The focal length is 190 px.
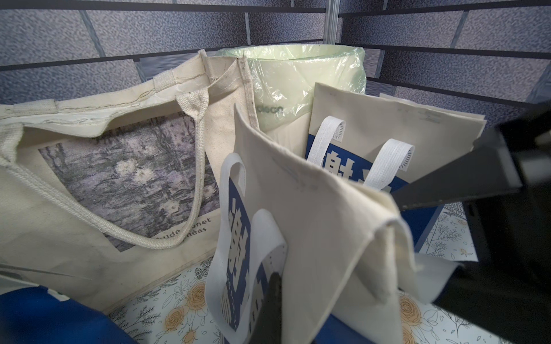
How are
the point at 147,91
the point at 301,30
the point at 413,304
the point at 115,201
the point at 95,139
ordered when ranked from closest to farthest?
the point at 95,139 → the point at 115,201 → the point at 413,304 → the point at 147,91 → the point at 301,30

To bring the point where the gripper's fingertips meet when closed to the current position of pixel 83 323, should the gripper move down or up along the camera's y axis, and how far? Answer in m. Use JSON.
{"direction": "down", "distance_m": 0.082}

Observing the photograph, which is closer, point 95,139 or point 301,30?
point 95,139

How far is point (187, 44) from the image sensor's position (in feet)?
1.587

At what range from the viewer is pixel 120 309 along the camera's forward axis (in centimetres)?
30.1

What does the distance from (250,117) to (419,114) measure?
0.216m

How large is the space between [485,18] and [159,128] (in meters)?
0.707

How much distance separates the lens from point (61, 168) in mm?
220

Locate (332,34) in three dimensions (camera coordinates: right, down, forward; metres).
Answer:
(0.200, -0.476, 0.722)

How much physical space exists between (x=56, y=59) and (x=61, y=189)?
30.4 centimetres

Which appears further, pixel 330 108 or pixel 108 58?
pixel 108 58

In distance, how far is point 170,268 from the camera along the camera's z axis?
0.340m

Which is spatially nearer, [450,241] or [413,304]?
[413,304]

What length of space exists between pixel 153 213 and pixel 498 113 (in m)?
0.775

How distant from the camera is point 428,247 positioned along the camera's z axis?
1.225 ft

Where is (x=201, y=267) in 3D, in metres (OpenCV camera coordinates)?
(-0.140, 0.165, 0.354)

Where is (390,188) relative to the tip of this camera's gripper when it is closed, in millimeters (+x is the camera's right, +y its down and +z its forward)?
(136, -30, 141)

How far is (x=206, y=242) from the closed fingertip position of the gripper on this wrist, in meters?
0.307

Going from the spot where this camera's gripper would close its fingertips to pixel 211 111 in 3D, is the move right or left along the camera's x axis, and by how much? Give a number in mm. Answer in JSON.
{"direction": "left", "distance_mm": 97}

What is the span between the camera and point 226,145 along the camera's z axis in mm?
318

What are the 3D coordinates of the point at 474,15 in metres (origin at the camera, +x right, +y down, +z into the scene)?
(0.454, -0.337, 0.447)

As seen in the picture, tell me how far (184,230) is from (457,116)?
14.14 inches

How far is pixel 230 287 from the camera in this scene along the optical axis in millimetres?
151

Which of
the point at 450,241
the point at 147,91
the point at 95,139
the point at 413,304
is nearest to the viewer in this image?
the point at 95,139

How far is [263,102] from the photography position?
307mm

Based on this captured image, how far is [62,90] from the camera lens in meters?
0.380

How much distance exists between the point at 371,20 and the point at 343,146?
571mm
